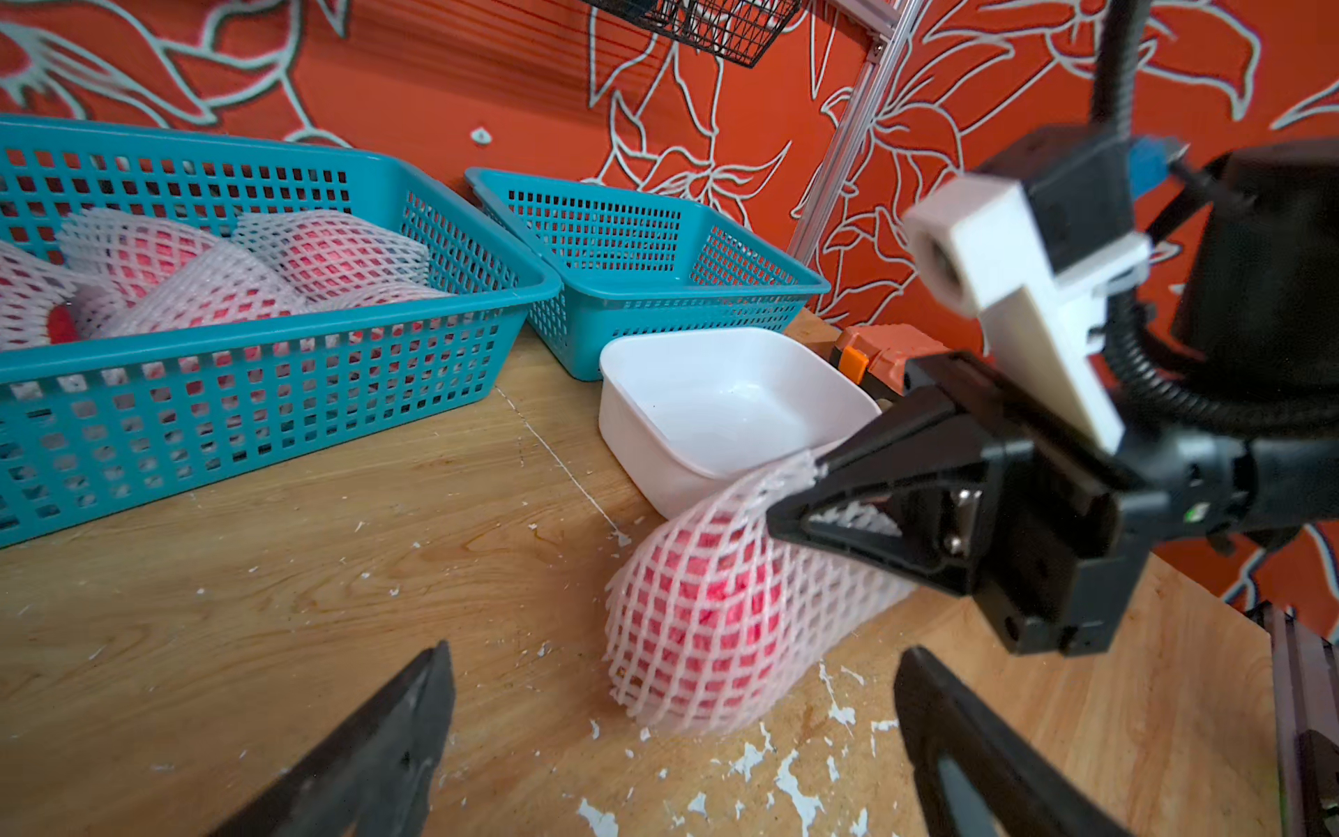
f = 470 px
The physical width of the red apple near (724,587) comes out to 6 centimeters.
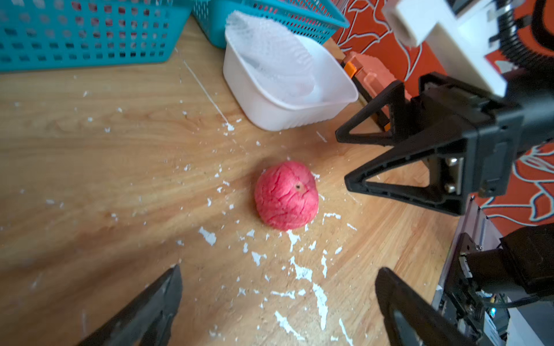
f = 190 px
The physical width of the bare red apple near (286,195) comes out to 7 centimeters.
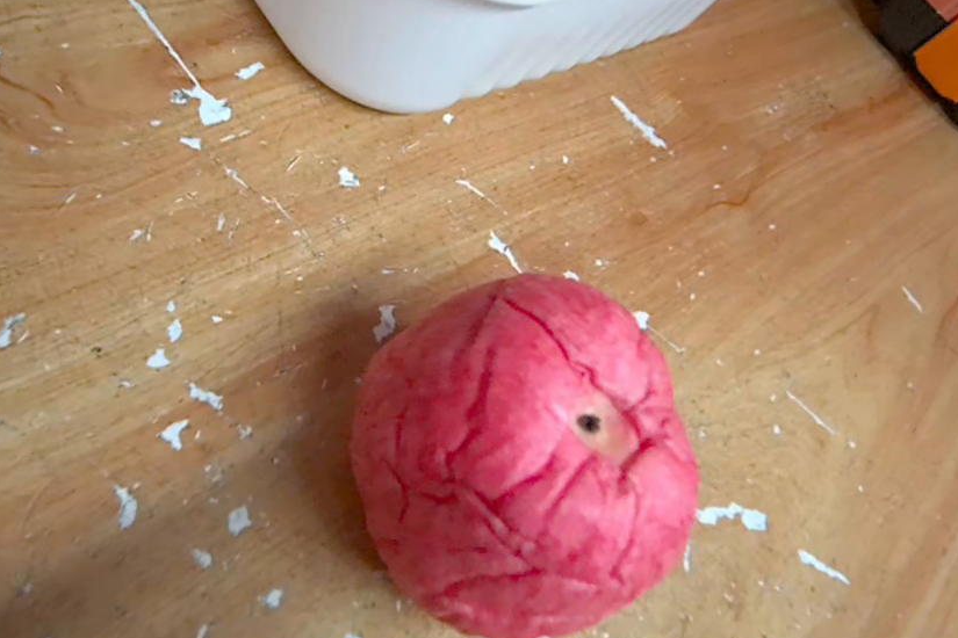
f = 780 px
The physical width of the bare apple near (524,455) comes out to 6 centimeters.
